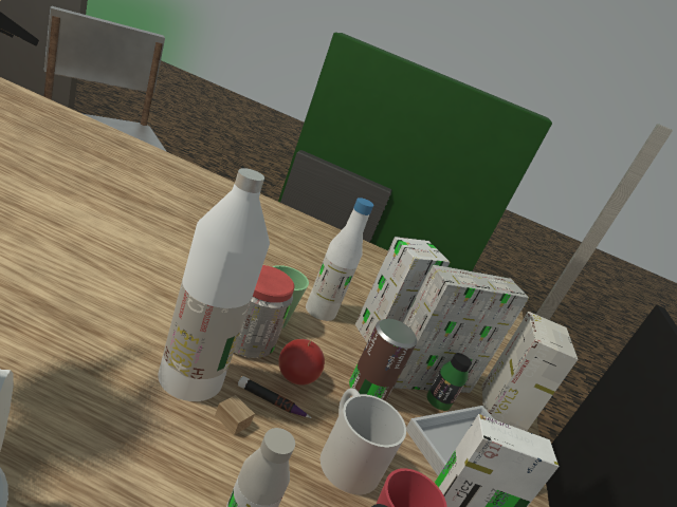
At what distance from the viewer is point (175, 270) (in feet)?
3.058

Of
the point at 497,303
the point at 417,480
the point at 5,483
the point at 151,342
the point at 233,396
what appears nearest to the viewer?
the point at 5,483

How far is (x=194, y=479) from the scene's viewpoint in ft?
1.952

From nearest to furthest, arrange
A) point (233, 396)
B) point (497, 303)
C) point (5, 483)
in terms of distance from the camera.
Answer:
point (5, 483) < point (233, 396) < point (497, 303)

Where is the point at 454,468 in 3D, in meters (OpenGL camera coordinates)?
(0.132, -0.246, -0.601)

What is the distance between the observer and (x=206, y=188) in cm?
127.5

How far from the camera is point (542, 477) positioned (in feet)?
1.875

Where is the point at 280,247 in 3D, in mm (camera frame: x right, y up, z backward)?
(-125, 13, -1146)

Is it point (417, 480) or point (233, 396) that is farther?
point (233, 396)

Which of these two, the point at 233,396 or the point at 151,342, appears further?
the point at 151,342

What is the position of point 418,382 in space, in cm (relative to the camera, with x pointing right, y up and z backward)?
(13.2, -21.4, -87.1)

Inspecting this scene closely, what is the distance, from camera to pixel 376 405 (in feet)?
2.267

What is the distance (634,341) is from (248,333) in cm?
96.0

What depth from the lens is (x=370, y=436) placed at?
71.1 centimetres

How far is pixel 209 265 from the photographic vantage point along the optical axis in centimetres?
59.9

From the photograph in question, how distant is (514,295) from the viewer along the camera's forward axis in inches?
32.38

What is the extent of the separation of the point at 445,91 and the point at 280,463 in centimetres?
161.0

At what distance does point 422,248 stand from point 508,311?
17.2 cm

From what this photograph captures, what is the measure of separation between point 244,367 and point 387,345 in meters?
0.214

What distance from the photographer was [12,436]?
563mm

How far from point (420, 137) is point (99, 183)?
116.7 cm

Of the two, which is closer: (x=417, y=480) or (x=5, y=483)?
(x=5, y=483)

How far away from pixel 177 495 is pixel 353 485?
0.208 m
